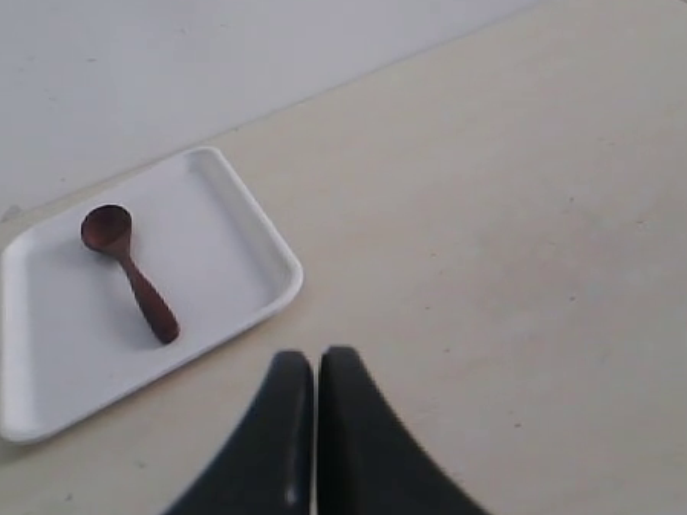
How far does the camera sit from the surface at (297, 178)? Roughly is fine. Answer: It's roughly 57 cm from the lens.
Who's closer to the camera, the surface at (227, 100) or the surface at (218, 346)? Answer: The surface at (218, 346) is closer to the camera.
Taking depth into account, what's the distance between the surface at (227, 100) and the surface at (520, 28)? Roughly is fine. Answer: approx 27 cm
is the camera less than 27 cm away from the surface at (268, 243) Answer: no
Which of the surface at (447, 498) or the surface at (436, 84) is the shorter distance from the camera? Answer: Going with the surface at (447, 498).
What distance separates the surface at (520, 28) from the camera? Roughly is fine. Answer: I'd estimate 66 cm.
